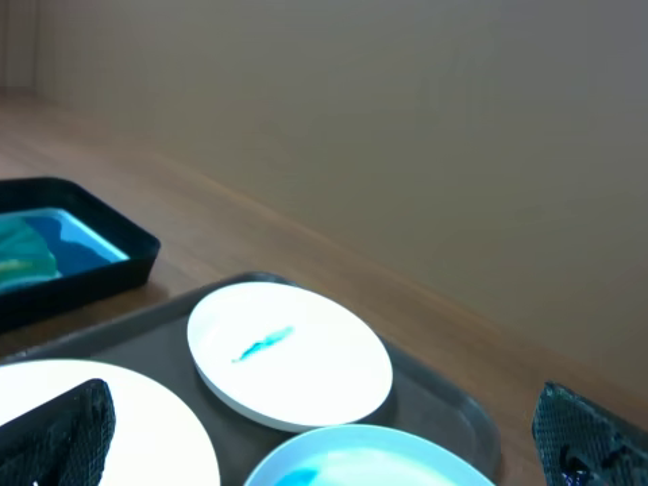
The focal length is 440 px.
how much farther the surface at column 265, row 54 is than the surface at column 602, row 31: 19.4 centimeters.
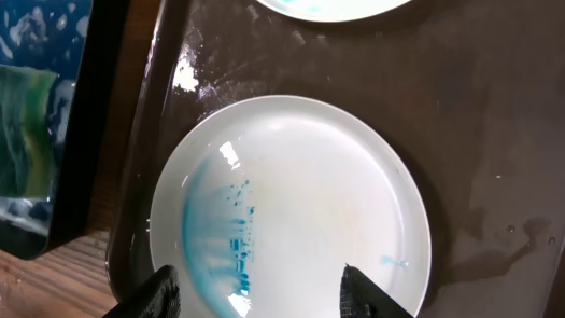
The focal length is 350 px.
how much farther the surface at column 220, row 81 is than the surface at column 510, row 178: 5.2 centimeters.
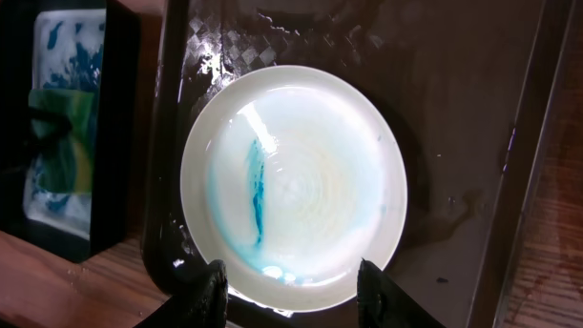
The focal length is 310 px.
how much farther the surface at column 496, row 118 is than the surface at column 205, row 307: 12.0 centimeters.
